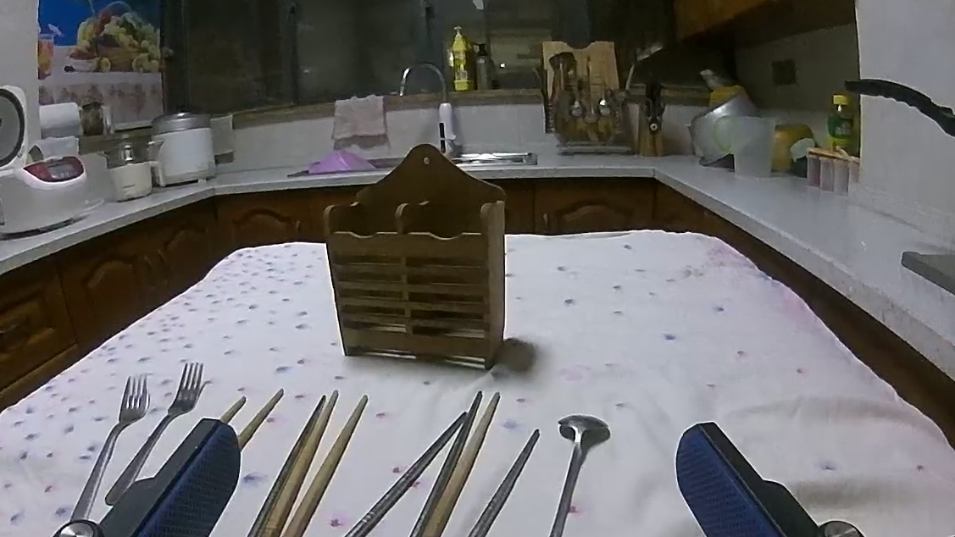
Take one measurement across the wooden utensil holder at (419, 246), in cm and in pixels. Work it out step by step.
Actual span: about 18.9 cm
Edge pixels: (414, 148), (414, 356)
Span in the image = 356 - 148 = 208 px
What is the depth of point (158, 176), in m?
1.63
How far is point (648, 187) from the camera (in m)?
1.44
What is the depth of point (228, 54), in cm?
218.9
